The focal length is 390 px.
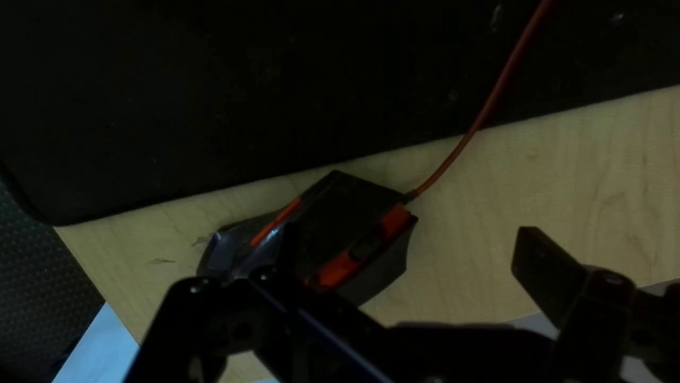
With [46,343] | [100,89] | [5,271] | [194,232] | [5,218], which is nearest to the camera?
[100,89]

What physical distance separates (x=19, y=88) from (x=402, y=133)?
6.35 inches

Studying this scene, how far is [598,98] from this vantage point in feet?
0.58

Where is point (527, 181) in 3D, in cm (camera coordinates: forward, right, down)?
(19.8, 9.4, -0.6)

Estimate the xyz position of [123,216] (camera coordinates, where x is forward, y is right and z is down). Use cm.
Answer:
(19.2, -10.7, 1.1)

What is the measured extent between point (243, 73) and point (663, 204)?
0.741ft

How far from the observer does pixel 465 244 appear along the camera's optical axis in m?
0.21

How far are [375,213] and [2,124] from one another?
0.16 meters

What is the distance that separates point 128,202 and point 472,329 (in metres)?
0.16

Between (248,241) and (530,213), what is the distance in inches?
5.76

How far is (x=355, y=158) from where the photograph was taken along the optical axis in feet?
0.61

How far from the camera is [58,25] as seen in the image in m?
0.15

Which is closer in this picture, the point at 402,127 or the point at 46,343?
the point at 402,127

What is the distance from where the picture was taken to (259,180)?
7.39 inches

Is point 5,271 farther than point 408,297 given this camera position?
Yes

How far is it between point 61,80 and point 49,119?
1.9 centimetres

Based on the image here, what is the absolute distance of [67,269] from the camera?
1151 mm

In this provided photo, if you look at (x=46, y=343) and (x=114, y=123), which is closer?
(x=114, y=123)

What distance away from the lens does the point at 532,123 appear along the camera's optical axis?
7.24 inches

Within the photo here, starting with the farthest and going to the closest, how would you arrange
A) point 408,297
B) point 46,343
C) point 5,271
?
point 46,343
point 5,271
point 408,297

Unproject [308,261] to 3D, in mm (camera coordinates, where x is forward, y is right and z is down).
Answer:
(173, -15, 30)

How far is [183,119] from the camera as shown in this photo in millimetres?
170

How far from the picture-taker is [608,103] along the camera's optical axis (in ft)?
0.60
